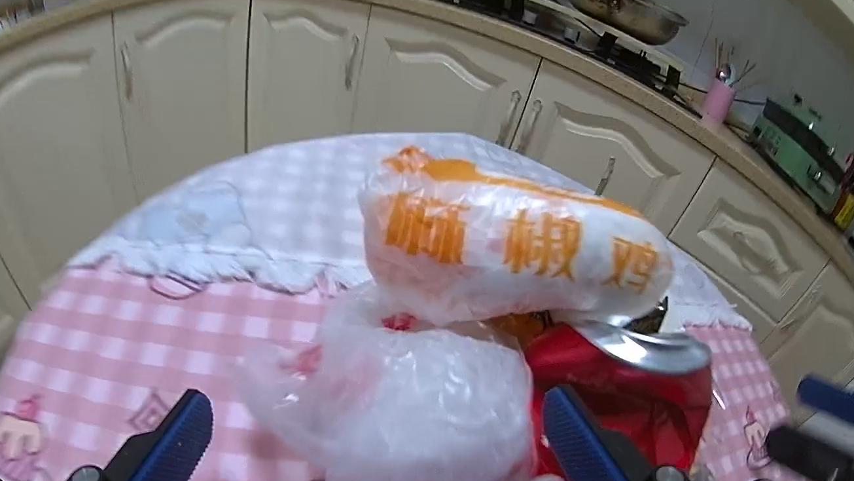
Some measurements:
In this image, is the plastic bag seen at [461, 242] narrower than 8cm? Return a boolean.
true
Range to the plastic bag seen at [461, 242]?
about 11.6cm
